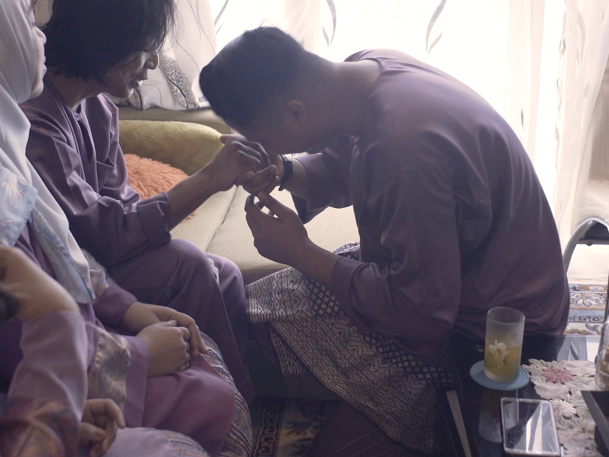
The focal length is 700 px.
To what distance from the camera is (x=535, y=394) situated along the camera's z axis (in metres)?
1.33

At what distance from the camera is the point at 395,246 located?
1.38 m

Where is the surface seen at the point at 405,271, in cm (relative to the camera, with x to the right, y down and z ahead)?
(19, 8, 138)

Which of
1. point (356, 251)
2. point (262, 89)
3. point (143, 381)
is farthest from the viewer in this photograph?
point (356, 251)

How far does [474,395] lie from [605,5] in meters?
1.73

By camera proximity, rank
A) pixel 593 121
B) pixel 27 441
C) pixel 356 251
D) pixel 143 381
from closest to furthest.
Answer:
1. pixel 27 441
2. pixel 143 381
3. pixel 356 251
4. pixel 593 121

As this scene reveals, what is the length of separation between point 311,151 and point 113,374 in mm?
716

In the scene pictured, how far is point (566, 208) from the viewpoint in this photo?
2.76m

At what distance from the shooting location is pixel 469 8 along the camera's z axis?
2.65 meters

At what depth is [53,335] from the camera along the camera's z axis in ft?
2.54

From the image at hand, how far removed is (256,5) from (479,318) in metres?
1.66

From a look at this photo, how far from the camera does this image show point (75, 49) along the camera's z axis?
145 centimetres

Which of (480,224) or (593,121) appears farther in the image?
(593,121)

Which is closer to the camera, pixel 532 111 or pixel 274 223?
pixel 274 223

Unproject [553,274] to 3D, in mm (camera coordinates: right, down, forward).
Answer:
(510, 93, 1534)

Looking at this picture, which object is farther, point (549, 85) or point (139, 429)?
point (549, 85)

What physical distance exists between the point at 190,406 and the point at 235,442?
0.37 ft

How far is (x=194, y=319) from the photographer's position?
1.60 m

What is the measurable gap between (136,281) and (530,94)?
1748mm

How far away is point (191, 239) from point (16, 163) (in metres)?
0.91

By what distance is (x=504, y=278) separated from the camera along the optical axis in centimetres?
150

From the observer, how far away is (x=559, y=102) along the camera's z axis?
2.68 metres

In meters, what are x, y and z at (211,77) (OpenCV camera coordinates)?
(-0.21, -0.34, 1.55)
